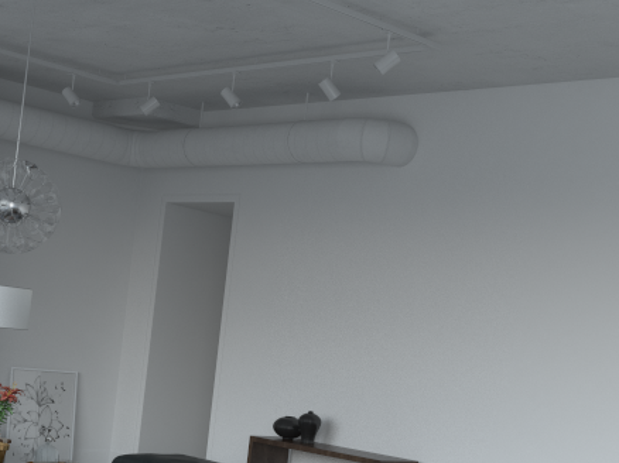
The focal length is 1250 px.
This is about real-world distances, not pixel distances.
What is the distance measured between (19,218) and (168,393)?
4.35 meters

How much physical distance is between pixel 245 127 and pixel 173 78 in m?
0.84

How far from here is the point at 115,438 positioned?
11.2 metres

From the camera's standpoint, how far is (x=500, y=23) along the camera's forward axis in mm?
6975

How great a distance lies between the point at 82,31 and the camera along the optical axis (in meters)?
8.49

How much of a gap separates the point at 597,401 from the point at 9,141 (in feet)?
18.0

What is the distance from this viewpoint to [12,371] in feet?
34.7

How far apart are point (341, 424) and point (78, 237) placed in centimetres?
320

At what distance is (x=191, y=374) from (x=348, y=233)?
2695 mm

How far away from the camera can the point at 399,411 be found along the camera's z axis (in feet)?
28.9

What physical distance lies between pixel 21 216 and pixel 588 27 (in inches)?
130

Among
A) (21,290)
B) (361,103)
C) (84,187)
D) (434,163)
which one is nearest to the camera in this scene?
(21,290)

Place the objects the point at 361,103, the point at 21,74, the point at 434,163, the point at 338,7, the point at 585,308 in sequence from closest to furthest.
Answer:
the point at 338,7 → the point at 585,308 → the point at 434,163 → the point at 361,103 → the point at 21,74

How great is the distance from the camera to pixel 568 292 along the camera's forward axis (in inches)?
310

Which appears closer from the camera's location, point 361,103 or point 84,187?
point 361,103

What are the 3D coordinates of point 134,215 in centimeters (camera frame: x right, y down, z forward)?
(-156, -14, 1144)

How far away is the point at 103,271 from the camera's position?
11217mm

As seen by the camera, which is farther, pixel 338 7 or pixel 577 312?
pixel 577 312

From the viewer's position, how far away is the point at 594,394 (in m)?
7.63

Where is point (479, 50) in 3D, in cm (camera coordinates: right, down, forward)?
(103, -109, 763)

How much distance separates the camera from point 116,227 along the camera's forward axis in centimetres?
1131

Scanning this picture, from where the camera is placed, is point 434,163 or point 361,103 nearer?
point 434,163

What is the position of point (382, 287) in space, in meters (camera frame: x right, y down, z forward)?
(0.53, 0.41, 9.10)
